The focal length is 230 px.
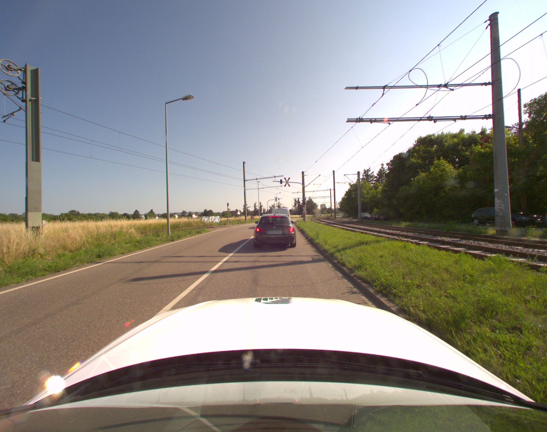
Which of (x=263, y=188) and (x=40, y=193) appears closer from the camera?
(x=40, y=193)

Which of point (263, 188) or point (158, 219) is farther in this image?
point (263, 188)

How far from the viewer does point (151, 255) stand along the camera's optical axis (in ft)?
27.5

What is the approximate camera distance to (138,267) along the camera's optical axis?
640 cm

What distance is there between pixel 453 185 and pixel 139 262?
28252 millimetres

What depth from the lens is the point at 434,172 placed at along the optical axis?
2616 centimetres

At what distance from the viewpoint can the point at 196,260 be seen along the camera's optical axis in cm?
733

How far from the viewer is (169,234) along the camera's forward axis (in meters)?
13.8

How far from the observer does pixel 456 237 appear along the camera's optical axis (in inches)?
432

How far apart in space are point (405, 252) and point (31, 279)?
9.13m

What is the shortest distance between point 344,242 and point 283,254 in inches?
94.7

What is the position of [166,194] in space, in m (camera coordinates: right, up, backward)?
(-6.42, 1.25, -13.42)

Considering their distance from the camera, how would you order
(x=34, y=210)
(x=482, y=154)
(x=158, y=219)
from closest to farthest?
(x=34, y=210) < (x=482, y=154) < (x=158, y=219)

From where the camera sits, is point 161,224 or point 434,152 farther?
point 434,152

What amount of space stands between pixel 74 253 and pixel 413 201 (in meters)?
32.3

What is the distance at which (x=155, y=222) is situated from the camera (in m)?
23.1

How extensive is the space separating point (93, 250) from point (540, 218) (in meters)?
25.0

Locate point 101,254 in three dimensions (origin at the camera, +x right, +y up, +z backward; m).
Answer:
(-5.97, -1.31, -7.80)

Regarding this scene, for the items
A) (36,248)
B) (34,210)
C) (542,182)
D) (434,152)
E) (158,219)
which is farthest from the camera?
(434,152)

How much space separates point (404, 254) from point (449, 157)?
1335 inches

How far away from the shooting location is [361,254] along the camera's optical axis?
19.8 ft

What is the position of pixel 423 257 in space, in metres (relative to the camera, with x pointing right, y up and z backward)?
(3.26, -0.89, -5.02)

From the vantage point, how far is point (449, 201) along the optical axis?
2346cm
